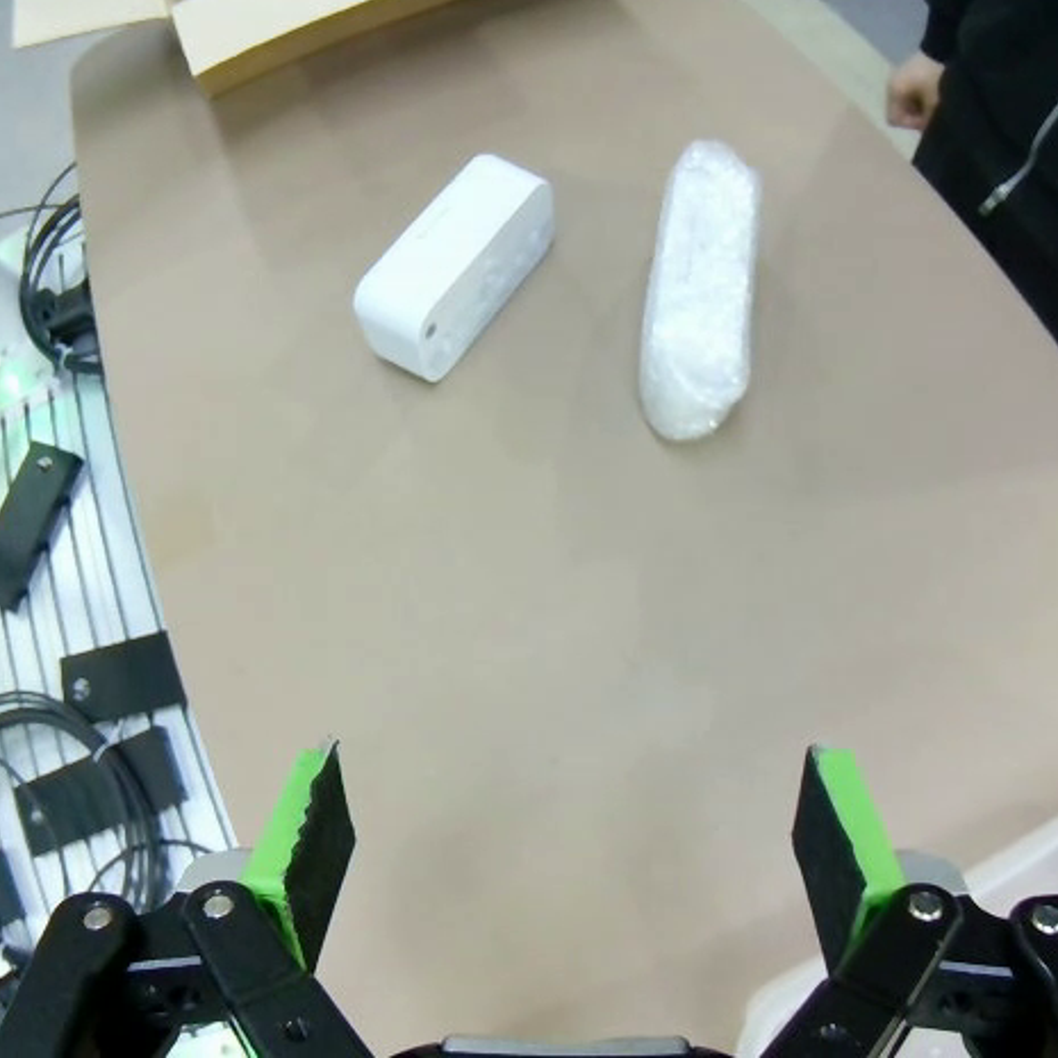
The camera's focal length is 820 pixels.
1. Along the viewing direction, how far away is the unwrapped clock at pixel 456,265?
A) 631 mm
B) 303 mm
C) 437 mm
C
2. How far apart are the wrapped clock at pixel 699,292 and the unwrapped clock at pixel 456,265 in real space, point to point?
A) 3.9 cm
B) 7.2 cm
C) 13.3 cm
C
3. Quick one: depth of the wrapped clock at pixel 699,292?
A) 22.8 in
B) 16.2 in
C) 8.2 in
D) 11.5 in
B
